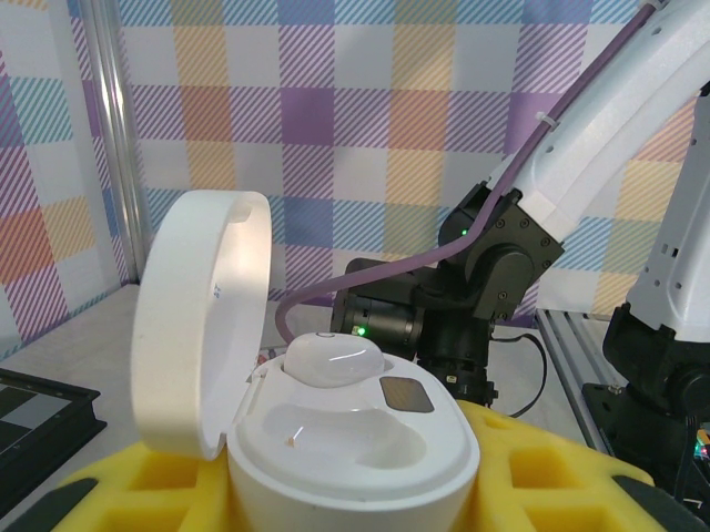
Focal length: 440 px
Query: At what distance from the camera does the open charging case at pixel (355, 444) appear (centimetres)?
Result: 6.1 cm
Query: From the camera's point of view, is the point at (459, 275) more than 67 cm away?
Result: No
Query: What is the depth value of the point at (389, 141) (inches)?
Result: 27.1 in
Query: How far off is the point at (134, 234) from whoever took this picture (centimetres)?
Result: 80.9 cm
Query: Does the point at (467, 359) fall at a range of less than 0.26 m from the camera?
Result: No
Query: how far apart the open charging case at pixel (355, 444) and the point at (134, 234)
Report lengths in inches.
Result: 33.6 in
